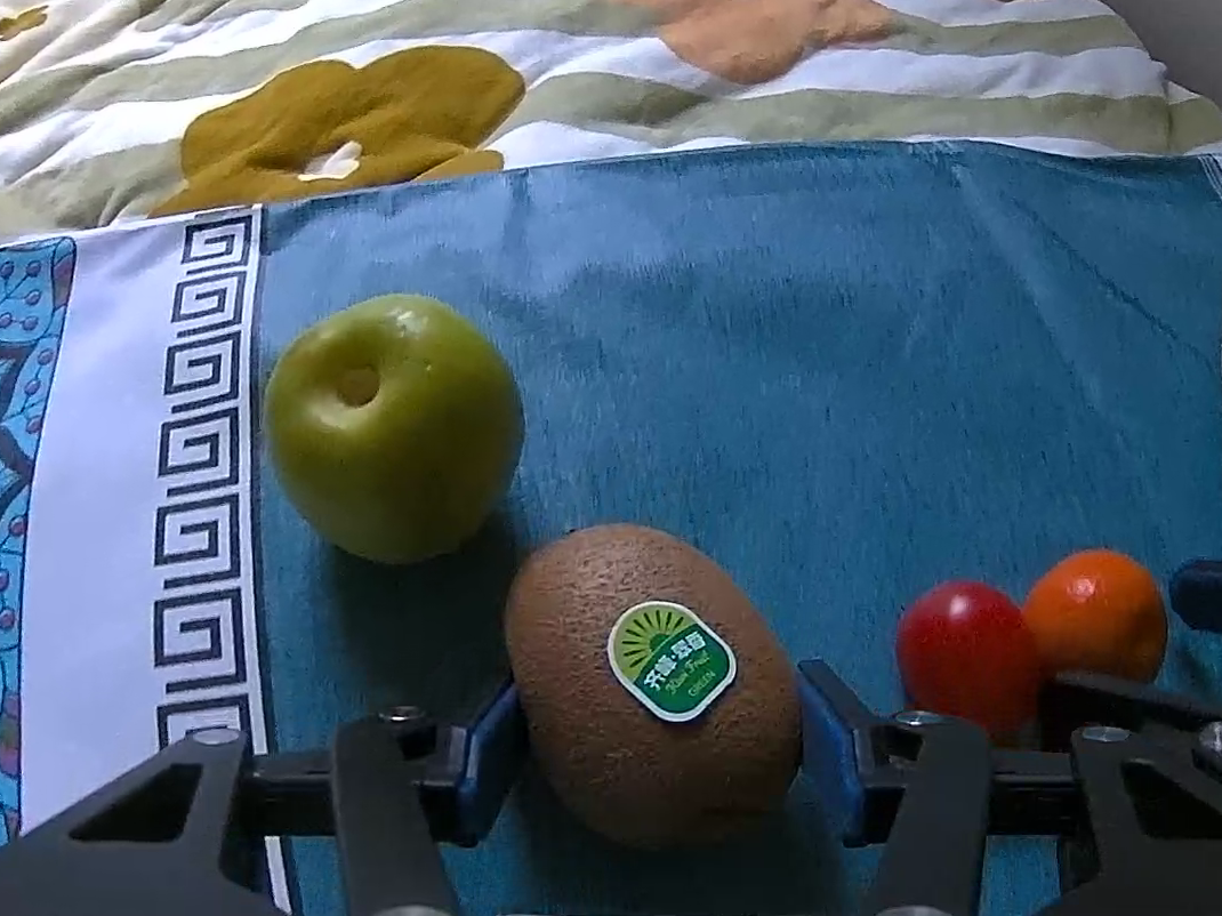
Toward which side of the frame must the kiwi be moved to get to the green apple? Select left or right.
1) left
2) right
1)
Considering only the image's vertical axis, to reach the green apple, which way does the kiwi need to move?
1) down
2) up
2)
is the kiwi too wide for a gripper opening of 0.02 metres?
1) Yes
2) No
1)
Quick one: the green apple narrower than 0.07 metres?
1) Yes
2) No
1)
